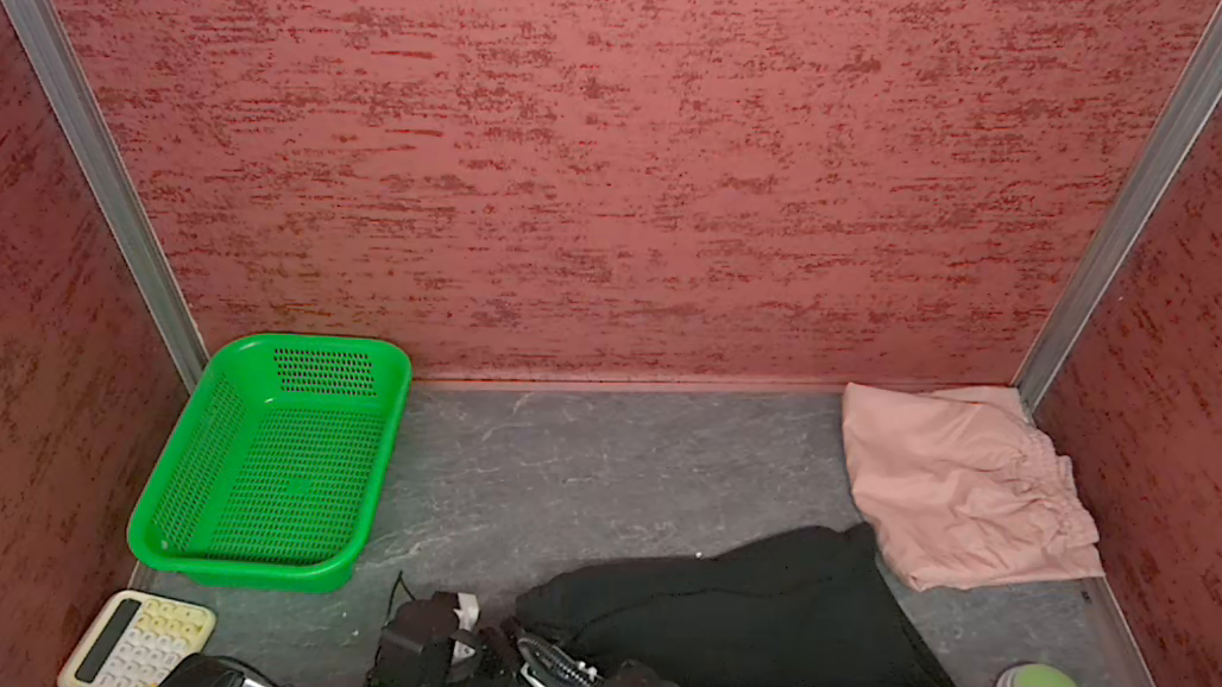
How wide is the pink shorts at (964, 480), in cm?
28.9
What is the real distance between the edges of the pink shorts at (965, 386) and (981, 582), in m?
0.297
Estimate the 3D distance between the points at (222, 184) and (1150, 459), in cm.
114.9
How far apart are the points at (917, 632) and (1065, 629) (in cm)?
18.4
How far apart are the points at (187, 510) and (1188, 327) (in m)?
1.179
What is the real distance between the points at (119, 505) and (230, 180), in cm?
41.3
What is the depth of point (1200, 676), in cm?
93.5
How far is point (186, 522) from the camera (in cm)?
104.1
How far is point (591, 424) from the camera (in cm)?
119.8
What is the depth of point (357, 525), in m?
0.967
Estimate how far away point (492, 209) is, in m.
1.041
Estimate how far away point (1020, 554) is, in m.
1.011
